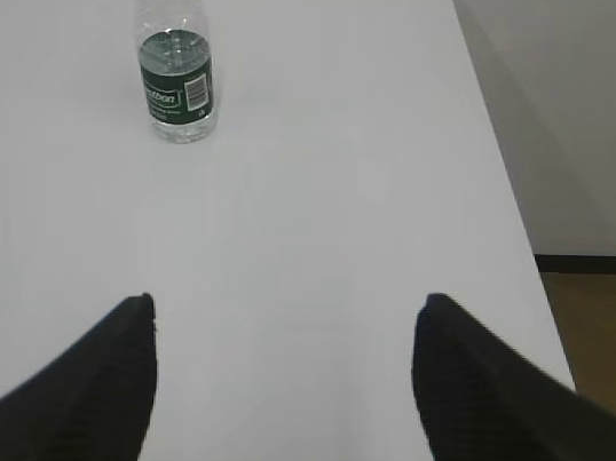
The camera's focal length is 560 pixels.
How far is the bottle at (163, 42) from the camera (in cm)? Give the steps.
Real size: about 5.7 cm
Endpoints: (136, 47), (209, 35)
Size in the image = sqrt((209 - 136)^2 + (47 - 35)^2) = 74 px
Depth = focal length * real size / size in the image = 560 * 5.7 / 74 = 43.1 cm
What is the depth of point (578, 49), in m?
0.821
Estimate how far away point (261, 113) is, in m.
0.537
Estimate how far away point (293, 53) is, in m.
0.600
